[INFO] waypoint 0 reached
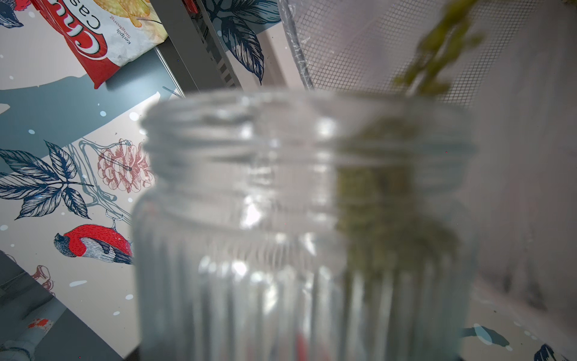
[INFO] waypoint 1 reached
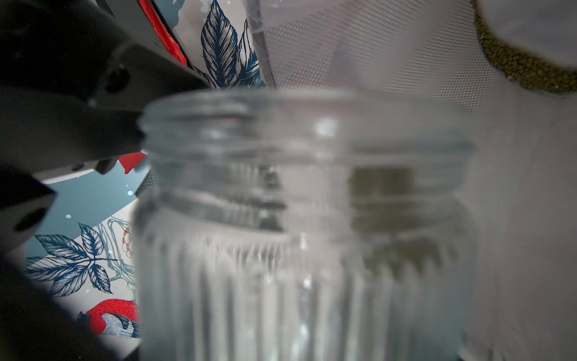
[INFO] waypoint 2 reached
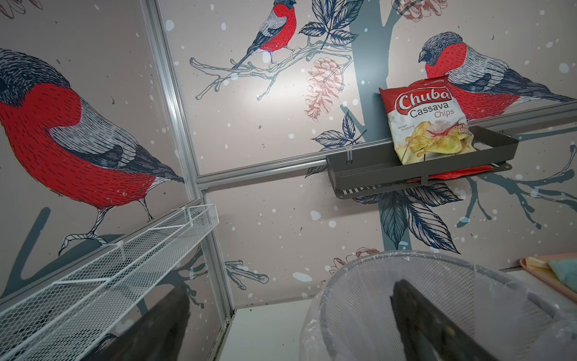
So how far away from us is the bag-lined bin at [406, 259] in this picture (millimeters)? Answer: It's roughly 337 mm from the lens.
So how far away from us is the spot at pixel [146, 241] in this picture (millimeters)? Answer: It's 388 mm away.
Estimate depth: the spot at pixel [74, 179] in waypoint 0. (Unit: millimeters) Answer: Somewhere near 435 mm.
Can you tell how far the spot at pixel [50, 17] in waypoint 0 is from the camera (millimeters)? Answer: 313 mm or so.
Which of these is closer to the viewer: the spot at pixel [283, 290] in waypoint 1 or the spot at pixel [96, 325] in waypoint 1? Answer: The spot at pixel [283, 290] in waypoint 1.
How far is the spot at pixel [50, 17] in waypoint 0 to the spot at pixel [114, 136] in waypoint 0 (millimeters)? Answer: Roughly 191 mm.
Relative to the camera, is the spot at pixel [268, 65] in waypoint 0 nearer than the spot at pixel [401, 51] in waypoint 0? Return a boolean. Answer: False
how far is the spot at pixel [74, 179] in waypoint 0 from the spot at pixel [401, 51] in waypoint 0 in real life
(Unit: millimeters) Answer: The distance is about 627 mm.
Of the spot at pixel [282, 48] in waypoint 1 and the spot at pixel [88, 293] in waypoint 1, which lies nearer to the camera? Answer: That would be the spot at pixel [282, 48] in waypoint 1.
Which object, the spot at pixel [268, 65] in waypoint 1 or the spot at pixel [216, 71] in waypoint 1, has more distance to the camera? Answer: I'd go with the spot at pixel [216, 71] in waypoint 1.
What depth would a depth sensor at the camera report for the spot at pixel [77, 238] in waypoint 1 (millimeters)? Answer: Close to 460 mm.
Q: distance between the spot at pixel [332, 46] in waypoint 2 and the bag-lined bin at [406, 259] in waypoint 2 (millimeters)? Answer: That's roughly 547 mm.
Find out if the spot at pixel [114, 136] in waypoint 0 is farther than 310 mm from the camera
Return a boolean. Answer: True
